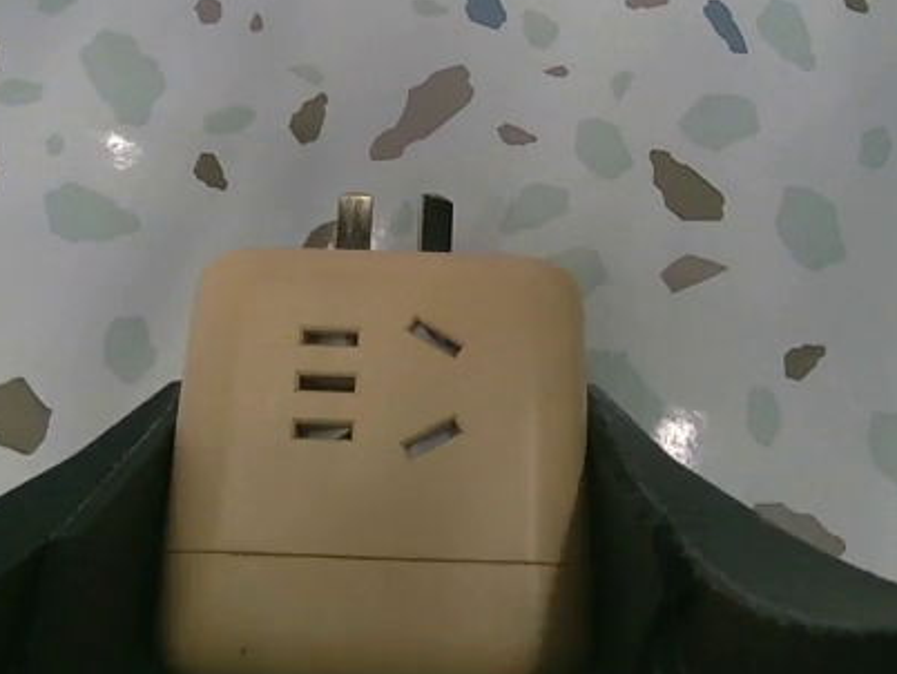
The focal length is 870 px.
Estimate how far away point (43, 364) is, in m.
0.17
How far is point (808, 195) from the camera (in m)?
0.19
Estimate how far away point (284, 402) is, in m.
0.12
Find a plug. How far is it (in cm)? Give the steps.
Location: (380, 494)
Edges: (177, 440), (583, 440)
Span in the image = 583 - 177 = 406 px
True span ≈ 5.4 cm
Depth = focal length * true span / span in the image = 870 * 5.4 / 406 = 11.6 cm
